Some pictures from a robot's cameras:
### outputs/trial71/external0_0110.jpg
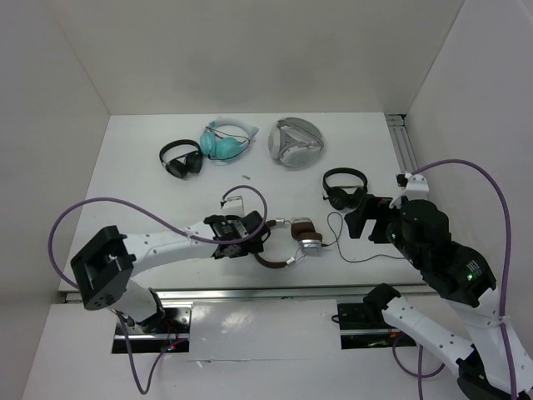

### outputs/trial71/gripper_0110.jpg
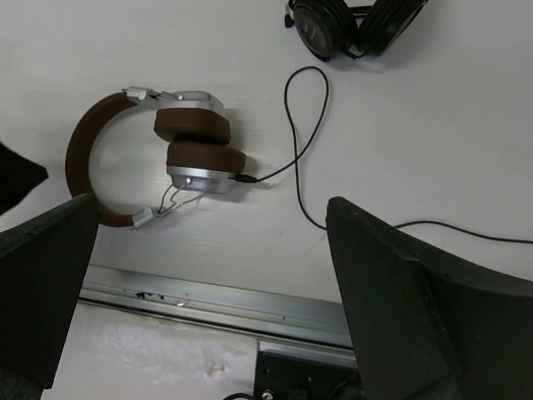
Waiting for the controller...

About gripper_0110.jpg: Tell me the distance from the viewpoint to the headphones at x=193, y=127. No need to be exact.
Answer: about 38 cm
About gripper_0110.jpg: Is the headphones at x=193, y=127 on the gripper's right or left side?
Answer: left
